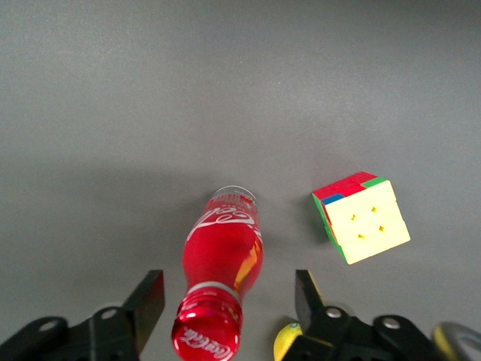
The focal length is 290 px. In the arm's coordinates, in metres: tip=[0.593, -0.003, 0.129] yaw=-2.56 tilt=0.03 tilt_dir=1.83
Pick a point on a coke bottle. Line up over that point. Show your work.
Coke bottle: pixel (222, 251)
Going straight down, the gripper lands at: (225, 280)
Error right in the image ~ -0.001 m
Error up in the image ~ 0.015 m
Image right, in the arm's axes = (cos(yaw), sin(yaw)) = (cos(-2.56), sin(-2.56)) = (-0.836, -0.549)
Image up, in the arm's axes = (-sin(yaw), cos(yaw)) = (0.549, -0.836)
Move = error right * image right + error up * image up = -0.001 * (-0.836, -0.549) + 0.015 * (0.549, -0.836) = (0.009, -0.012) m
Target = tip + move = (0.593, -0.003) + (0.009, -0.012) = (0.602, -0.015) m
Length of the move = sqrt(0.009**2 + (-0.012)**2) = 0.015 m
Already lined up (within 0.02 m)? 0.015 < 0.02, so yes
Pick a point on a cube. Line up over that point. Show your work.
Cube: pixel (364, 225)
Going straight down, the gripper lands at: (225, 280)
Error right in the image ~ 0.109 m
Error up in the image ~ 0.000 m
Image right, in the arm's axes = (cos(yaw), sin(yaw)) = (cos(-2.56), sin(-2.56)) = (-0.836, -0.549)
Image up, in the arm's axes = (-sin(yaw), cos(yaw)) = (0.549, -0.836)
Move = error right * image right + error up * image up = 0.109 * (-0.836, -0.549) + 0.000 * (0.549, -0.836) = (-0.091, -0.060) m
Target = tip + move = (0.593, -0.003) + (-0.091, -0.060) = (0.502, -0.063) m
Length of the move = sqrt((-0.091)**2 + (-0.060)**2) = 0.109 m
Already lined up (within 0.02 m)? 0.109 >= 0.02, so no
